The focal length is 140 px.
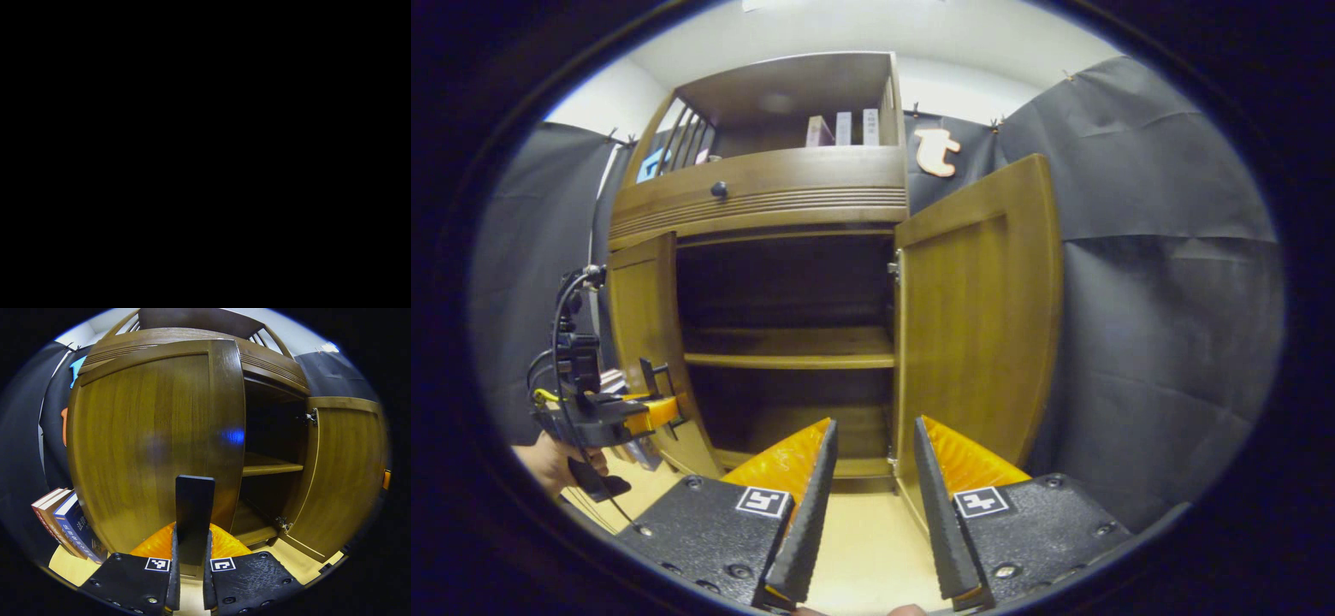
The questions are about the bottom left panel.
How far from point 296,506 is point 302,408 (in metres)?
0.32

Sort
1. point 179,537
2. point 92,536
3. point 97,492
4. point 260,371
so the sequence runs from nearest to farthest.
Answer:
point 179,537, point 97,492, point 260,371, point 92,536

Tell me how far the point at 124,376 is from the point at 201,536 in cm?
25.7

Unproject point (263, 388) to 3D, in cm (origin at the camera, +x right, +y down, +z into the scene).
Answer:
(13.8, -19.1, 25.4)

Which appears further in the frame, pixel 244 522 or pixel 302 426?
pixel 244 522

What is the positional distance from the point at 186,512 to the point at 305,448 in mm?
358

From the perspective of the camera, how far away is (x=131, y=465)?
0.17 meters

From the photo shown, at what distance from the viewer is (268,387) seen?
0.24 metres

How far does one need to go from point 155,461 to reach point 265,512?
489 millimetres

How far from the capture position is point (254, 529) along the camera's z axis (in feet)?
1.33

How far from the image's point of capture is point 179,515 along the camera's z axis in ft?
0.37

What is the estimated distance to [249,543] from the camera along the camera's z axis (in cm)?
33.4

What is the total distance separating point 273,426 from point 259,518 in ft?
1.31

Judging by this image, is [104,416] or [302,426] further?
[302,426]

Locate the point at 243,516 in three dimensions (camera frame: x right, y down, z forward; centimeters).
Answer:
(15.9, 24.8, 49.9)

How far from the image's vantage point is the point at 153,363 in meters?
0.14

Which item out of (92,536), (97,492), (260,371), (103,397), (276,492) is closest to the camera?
(103,397)

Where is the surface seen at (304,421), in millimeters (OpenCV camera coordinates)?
(273, -123, 288)

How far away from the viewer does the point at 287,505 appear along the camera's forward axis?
1.184 feet

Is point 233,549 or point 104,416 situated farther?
point 104,416

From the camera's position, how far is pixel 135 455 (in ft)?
0.56

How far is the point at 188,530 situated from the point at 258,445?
0.49m

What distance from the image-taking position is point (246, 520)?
0.47 m
